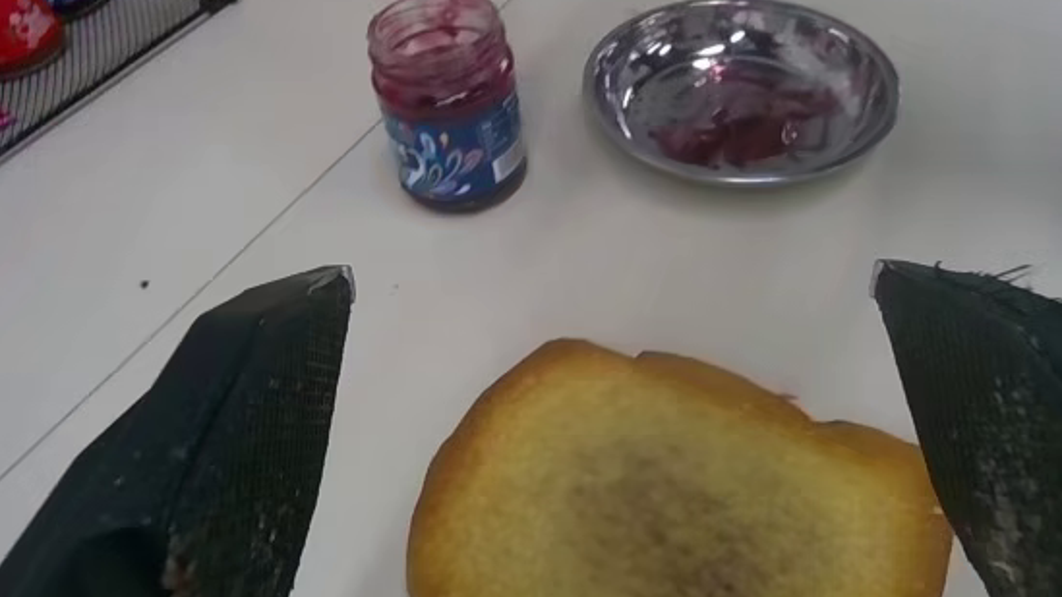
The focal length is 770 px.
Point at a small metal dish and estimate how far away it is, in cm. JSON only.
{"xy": [728, 91], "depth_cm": 37.0}
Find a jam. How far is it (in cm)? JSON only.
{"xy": [443, 62], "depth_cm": 28.0}
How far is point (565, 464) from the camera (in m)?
0.229
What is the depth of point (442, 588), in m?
0.208
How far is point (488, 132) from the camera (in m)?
0.305
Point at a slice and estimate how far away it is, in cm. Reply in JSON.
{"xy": [645, 518], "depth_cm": 21.5}
